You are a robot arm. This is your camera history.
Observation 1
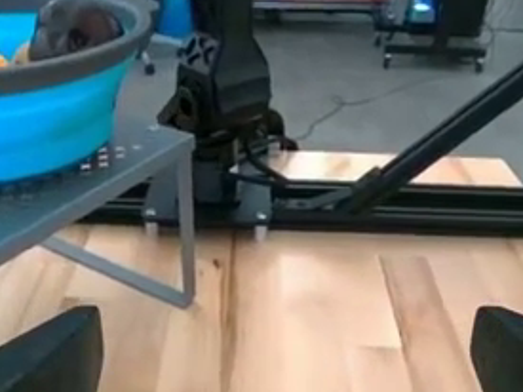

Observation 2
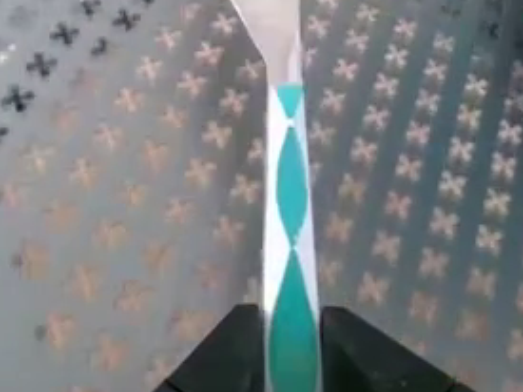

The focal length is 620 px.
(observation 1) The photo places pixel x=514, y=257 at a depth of 0.591 m.
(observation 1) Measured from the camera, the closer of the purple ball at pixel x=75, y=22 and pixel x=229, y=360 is the purple ball at pixel x=75, y=22.
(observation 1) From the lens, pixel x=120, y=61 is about 0.345 m away.
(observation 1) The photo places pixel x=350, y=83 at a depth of 3.505 m.
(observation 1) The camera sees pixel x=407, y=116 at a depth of 3.112 m.
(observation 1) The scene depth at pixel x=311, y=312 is 0.504 m.
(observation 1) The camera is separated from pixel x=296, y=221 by 0.608 m.
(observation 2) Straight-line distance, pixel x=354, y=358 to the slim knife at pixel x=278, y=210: 0.048 m.
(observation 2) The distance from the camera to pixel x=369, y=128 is 0.147 m.
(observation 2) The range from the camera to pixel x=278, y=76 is 0.145 m.
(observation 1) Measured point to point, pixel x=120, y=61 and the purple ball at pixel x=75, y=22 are 0.034 m apart.
